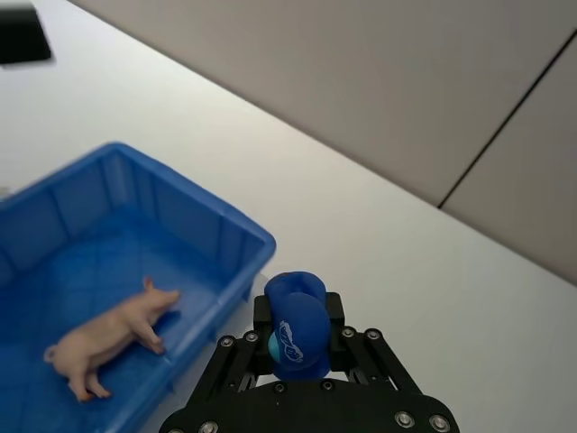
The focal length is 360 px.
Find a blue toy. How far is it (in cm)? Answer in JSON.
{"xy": [299, 340], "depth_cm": 14.3}
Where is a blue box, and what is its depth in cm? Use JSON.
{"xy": [117, 218], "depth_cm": 34.2}
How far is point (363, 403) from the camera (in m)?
0.10
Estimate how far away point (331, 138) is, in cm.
50.0
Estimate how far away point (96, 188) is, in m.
0.32
